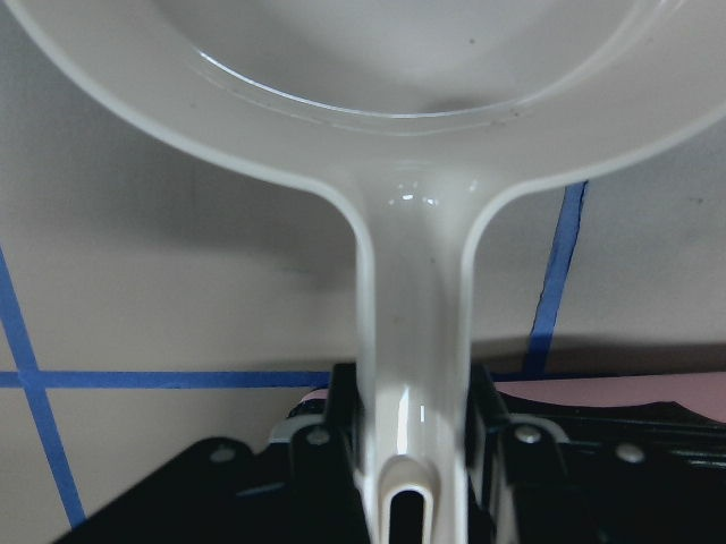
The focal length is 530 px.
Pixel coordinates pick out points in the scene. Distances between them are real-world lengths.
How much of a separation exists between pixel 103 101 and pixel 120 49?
3.0 centimetres

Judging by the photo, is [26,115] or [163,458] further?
[163,458]

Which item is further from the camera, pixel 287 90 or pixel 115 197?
pixel 115 197

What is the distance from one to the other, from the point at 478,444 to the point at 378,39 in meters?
0.133

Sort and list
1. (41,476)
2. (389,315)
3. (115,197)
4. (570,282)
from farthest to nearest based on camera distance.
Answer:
1. (41,476)
2. (570,282)
3. (115,197)
4. (389,315)

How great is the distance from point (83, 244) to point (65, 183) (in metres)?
0.026

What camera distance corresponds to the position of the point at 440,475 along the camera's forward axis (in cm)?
14.5

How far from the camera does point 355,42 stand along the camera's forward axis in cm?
17.9

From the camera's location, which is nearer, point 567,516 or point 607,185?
point 567,516

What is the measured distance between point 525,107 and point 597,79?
0.077 feet

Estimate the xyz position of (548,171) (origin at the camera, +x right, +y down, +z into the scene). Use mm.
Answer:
(45, -25, 135)

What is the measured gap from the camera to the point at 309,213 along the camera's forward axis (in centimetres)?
21.5

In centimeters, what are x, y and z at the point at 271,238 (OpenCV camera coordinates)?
(-4.2, -1.3, 21.9)

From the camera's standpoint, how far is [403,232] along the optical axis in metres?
0.149

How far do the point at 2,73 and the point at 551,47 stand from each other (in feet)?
0.625

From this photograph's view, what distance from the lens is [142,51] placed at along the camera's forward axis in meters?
0.152

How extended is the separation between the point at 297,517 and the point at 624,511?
0.055 metres

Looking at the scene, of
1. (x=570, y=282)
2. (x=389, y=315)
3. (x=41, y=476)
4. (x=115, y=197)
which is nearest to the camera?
(x=389, y=315)

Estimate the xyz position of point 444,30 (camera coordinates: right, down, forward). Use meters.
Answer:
(0.024, -0.081, 0.178)

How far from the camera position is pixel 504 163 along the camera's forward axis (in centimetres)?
14.8

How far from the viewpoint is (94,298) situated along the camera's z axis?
0.227 meters

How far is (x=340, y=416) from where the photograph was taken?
0.388 feet

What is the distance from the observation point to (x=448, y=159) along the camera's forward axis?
0.514ft
